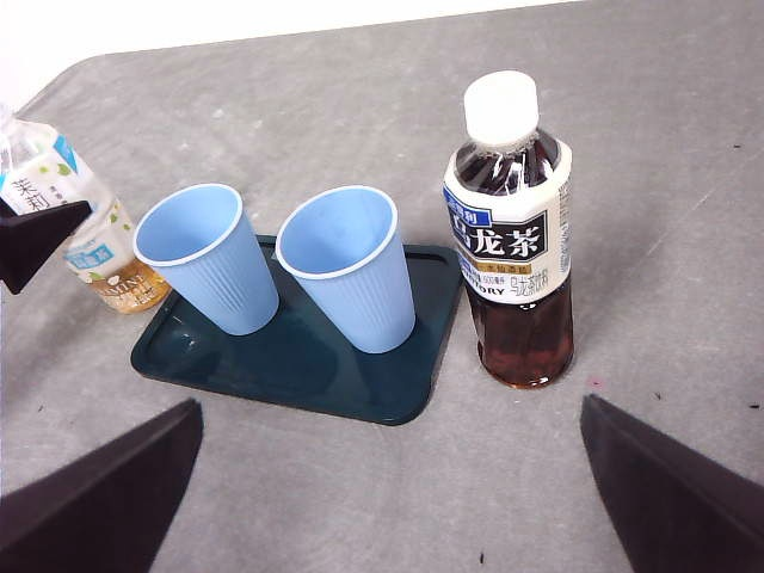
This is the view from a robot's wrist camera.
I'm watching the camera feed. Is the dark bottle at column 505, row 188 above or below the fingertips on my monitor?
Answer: Above
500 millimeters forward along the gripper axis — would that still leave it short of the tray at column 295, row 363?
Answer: No
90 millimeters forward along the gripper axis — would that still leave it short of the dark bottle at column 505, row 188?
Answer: Yes
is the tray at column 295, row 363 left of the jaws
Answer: Yes
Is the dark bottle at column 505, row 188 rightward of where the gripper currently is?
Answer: Yes
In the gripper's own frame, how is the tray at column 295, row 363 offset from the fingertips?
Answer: Left by 76 millimeters, down by 138 millimeters, forward by 267 millimeters
